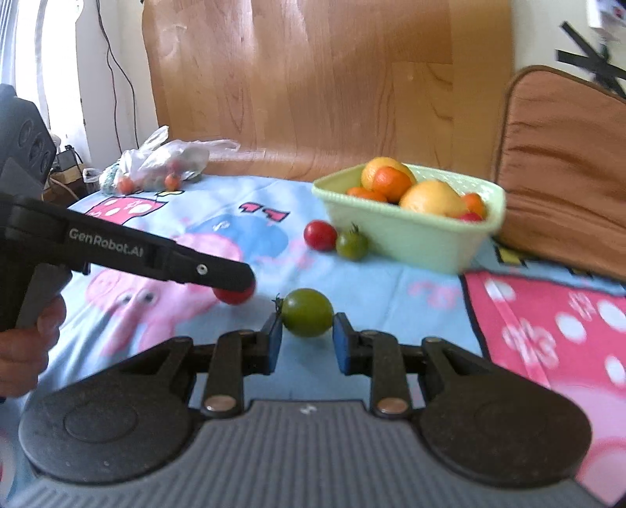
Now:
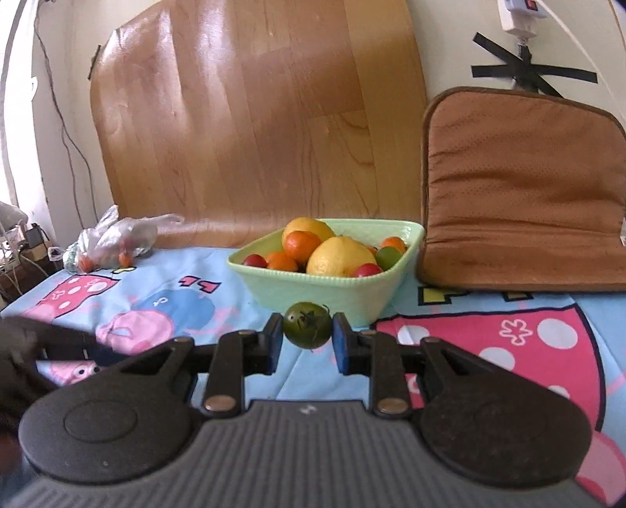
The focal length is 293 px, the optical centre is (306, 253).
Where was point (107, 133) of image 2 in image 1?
[160, 54]
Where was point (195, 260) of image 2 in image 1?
[253, 188]
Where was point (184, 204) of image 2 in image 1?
[240, 131]
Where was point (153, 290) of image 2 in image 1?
[210, 214]
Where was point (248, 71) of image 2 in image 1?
[333, 5]
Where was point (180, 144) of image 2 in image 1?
[244, 70]
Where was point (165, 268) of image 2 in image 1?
[219, 194]
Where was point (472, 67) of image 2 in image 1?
[557, 51]
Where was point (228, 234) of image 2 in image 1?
[288, 166]
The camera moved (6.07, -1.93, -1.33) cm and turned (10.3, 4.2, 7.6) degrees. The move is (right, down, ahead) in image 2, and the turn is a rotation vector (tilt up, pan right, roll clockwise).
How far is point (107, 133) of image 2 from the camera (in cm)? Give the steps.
In image 1: (160, 54)
Lens distortion: too large to triangulate
Depth by eye ≈ 56.4 cm
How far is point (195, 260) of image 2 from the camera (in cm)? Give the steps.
In image 1: (253, 188)
Lens distortion: too large to triangulate
Depth by eye ≈ 45.8 cm
